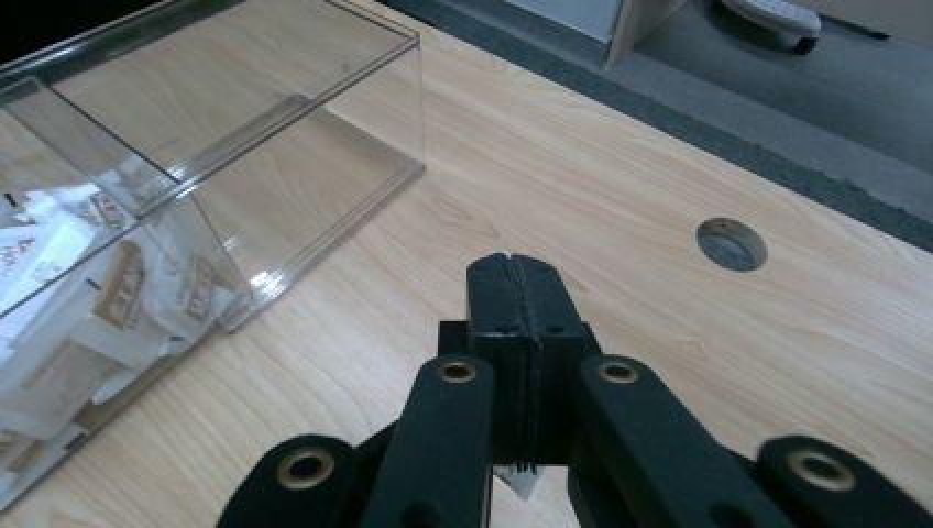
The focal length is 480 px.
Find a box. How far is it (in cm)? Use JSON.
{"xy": [130, 150], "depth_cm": 23.1}
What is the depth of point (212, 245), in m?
0.245
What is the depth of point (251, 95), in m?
0.397
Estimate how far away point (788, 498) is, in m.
0.053
